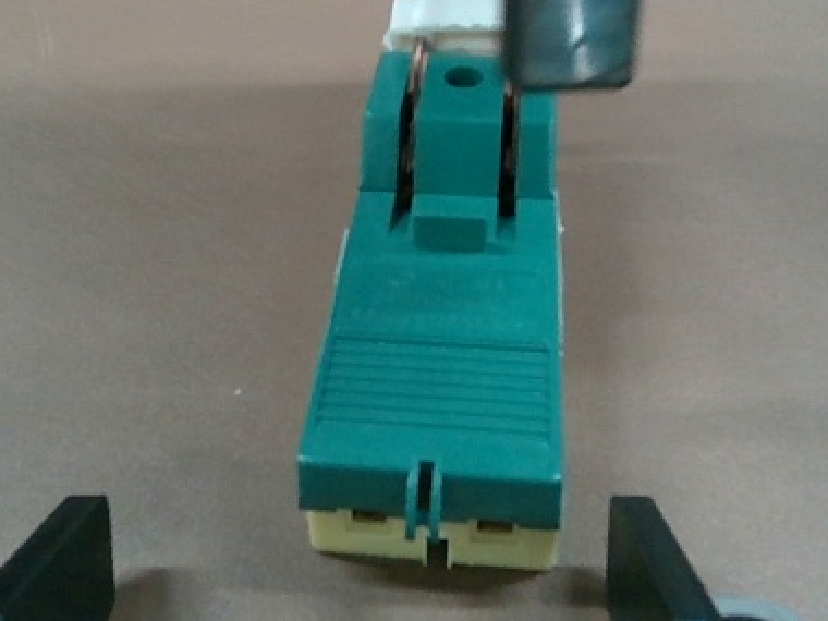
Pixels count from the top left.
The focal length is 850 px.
Q: How long is a straight line from the fingertips to the load switch at pixel (441, 327)? Tell me briefly.
A: About 0.047m straight-line.
